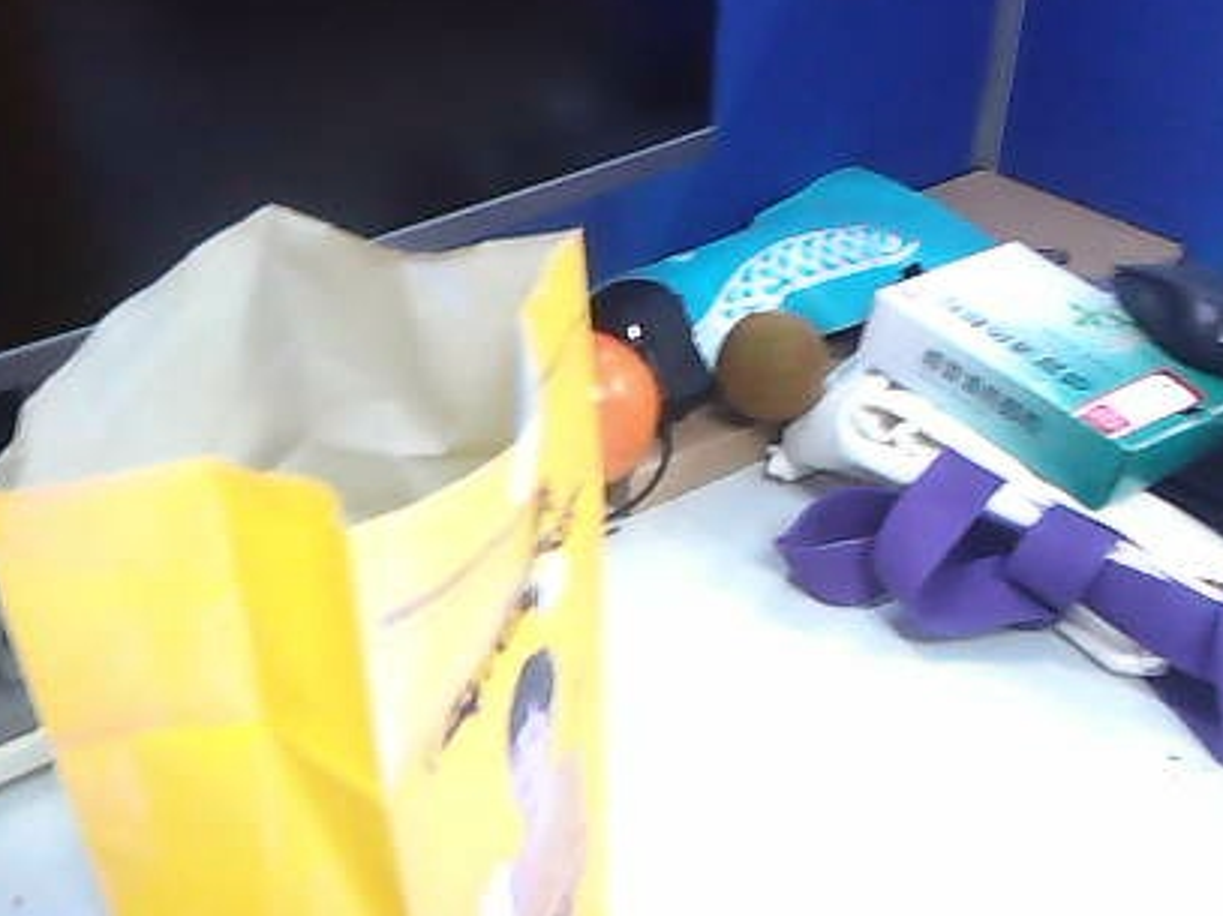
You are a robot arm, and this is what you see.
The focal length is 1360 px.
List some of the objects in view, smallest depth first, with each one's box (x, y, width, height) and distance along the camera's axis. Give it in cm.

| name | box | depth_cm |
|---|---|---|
| orange ball | [592, 330, 69, 154] | 67.7 |
| brown ball | [715, 309, 117, 114] | 70.0 |
| black computer mouse | [592, 279, 120, 138] | 74.7 |
| teal pouch | [616, 168, 379, 198] | 80.3 |

